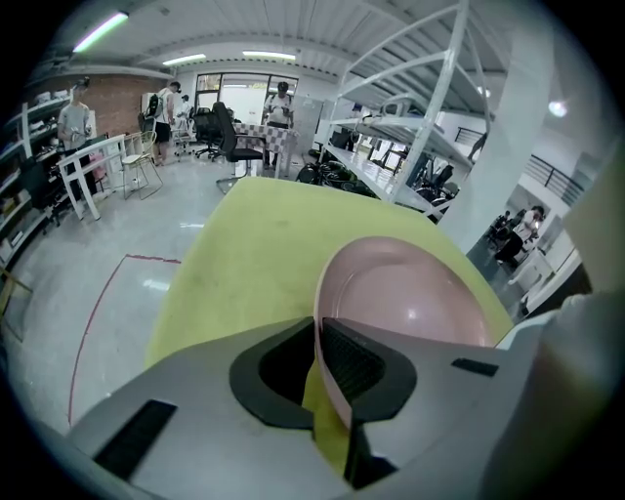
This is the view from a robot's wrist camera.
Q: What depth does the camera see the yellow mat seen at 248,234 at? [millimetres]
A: 190
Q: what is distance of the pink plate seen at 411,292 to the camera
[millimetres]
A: 153
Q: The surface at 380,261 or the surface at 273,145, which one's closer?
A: surface at 380,261
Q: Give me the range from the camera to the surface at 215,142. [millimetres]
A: 2200
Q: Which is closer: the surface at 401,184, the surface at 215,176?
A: surface at 401,184
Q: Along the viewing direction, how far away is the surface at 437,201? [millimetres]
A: 1048
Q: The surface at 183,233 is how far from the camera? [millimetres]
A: 1026
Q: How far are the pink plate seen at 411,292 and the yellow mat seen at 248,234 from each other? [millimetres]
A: 220
